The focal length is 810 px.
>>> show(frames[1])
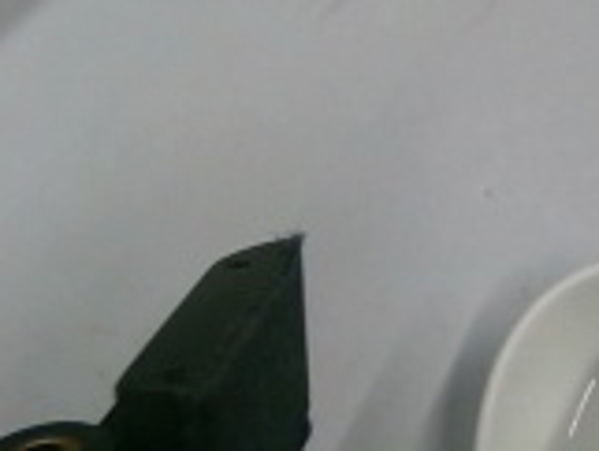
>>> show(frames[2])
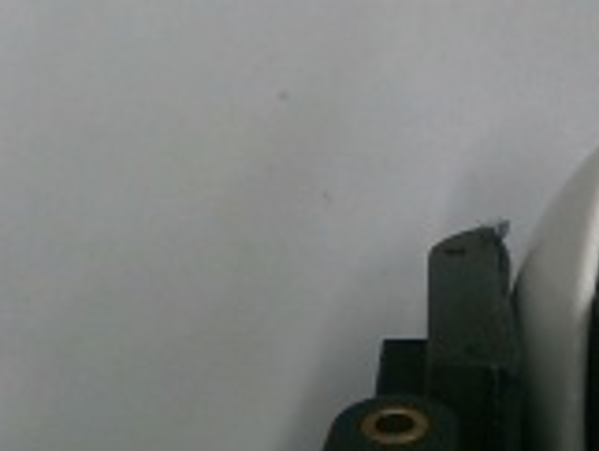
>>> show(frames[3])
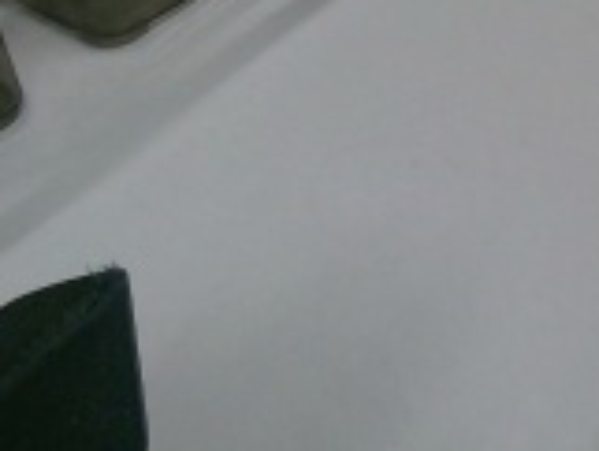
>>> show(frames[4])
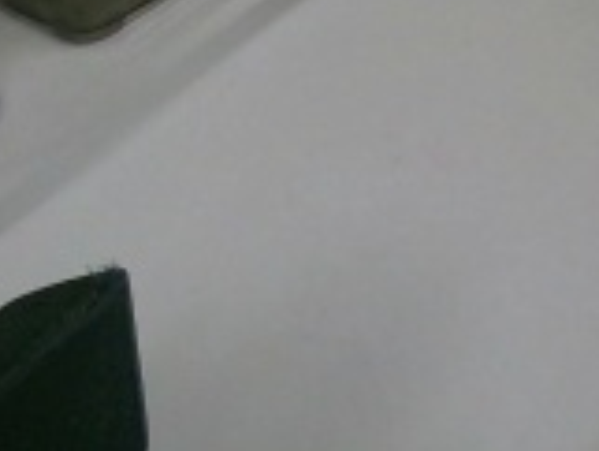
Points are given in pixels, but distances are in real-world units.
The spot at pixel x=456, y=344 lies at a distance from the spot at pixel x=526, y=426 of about 2.3 cm.
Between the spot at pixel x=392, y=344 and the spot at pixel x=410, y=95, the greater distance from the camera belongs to the spot at pixel x=410, y=95.
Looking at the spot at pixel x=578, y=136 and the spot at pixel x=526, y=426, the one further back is the spot at pixel x=578, y=136.
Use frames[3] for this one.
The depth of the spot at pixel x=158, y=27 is 24.7 cm.
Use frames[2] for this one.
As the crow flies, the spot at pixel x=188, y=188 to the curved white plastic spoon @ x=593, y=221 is 7.3 cm.
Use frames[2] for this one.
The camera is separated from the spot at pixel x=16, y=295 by 13.5 cm.
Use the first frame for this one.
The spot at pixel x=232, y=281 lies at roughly 8.9 cm from the camera.
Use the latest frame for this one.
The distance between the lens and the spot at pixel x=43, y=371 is 7.5 cm.
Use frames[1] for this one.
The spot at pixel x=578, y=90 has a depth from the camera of 16.4 cm.
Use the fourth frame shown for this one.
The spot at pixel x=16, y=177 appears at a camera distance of 20.4 cm.
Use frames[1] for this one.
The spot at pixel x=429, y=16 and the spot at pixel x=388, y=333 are 7.8 cm apart.
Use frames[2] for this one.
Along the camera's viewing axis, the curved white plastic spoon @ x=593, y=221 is 9.0 cm out.
